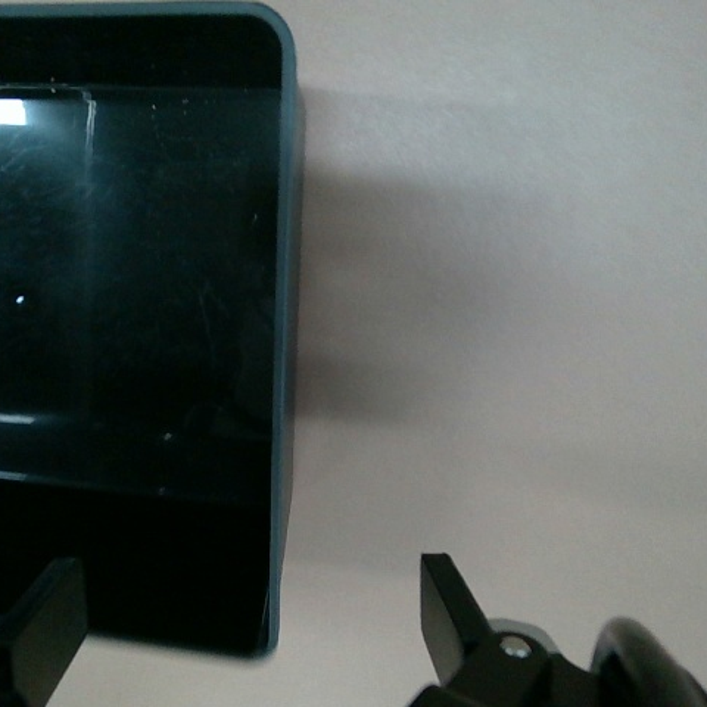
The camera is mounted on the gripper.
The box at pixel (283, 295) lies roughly 9 centimetres from the fingertips.
